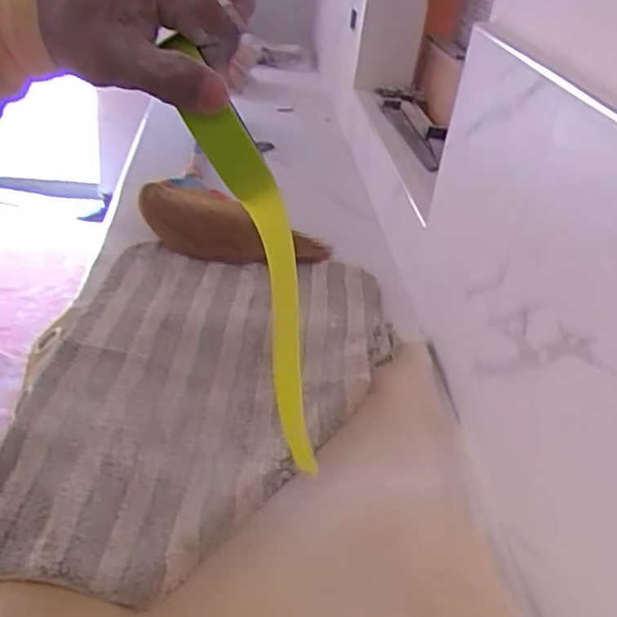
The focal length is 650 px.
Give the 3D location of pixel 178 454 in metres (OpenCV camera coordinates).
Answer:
(-0.179, 0.202, 0.896)

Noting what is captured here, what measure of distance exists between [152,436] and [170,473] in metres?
0.071

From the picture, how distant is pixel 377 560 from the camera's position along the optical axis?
0.797 m

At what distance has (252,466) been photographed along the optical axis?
2.988 feet

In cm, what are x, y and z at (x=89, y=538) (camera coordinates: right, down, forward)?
(-24.6, 25.8, 73.0)

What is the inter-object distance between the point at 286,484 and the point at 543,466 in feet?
1.138

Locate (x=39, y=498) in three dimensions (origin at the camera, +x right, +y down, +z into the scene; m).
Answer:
(-0.317, 0.224, 0.766)

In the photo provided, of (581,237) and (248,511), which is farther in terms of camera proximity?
(248,511)

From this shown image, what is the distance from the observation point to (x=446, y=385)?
106.3 cm

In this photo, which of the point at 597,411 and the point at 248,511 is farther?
the point at 248,511

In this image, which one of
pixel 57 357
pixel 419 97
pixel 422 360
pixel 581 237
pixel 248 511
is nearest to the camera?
pixel 581 237

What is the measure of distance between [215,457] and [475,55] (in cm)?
72.1

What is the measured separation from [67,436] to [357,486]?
39.4 cm

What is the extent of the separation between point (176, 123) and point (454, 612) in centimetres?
142.6

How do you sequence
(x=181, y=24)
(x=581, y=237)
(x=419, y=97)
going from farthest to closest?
(x=419, y=97) > (x=581, y=237) > (x=181, y=24)

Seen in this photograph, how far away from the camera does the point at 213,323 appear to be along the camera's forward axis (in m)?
1.153

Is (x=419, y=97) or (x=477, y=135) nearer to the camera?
(x=477, y=135)

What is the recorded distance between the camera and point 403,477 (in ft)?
2.942

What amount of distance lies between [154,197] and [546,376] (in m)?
0.903

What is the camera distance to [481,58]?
987mm

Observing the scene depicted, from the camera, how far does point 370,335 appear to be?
45.47 inches

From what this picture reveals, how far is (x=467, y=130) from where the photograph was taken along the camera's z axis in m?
1.036

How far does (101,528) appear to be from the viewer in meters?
0.746
